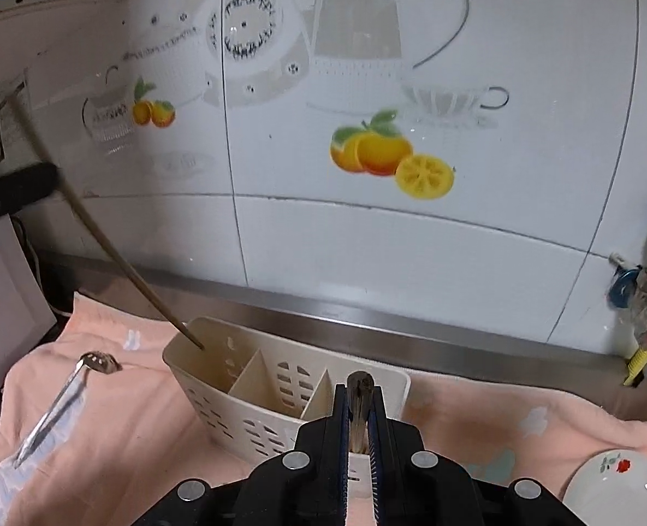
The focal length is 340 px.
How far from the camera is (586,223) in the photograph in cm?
21.3

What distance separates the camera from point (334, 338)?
33.3 cm

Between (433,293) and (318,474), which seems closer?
(318,474)

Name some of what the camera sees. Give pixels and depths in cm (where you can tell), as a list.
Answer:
- plate (622,514)
- towel (147,465): 28.8 cm
- caddy (267,399): 29.4 cm
- spoon (100,361): 38.5 cm

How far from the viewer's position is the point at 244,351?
11.34 inches

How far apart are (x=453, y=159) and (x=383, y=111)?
0.065 m

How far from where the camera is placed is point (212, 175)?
1.027 feet

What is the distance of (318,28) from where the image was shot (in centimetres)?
21.2

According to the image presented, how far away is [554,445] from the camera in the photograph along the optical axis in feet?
0.891

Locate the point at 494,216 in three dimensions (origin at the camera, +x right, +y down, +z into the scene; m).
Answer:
(0.135, -0.041, 0.244)

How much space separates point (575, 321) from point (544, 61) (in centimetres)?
23.9

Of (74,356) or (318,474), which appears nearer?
(318,474)

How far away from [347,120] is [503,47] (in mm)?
133

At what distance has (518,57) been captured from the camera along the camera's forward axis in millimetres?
175

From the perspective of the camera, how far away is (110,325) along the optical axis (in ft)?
1.513

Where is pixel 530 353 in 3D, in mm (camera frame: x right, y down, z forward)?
(202, 83, 275)

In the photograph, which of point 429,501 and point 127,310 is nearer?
point 429,501

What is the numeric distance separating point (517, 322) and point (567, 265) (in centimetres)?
7.8
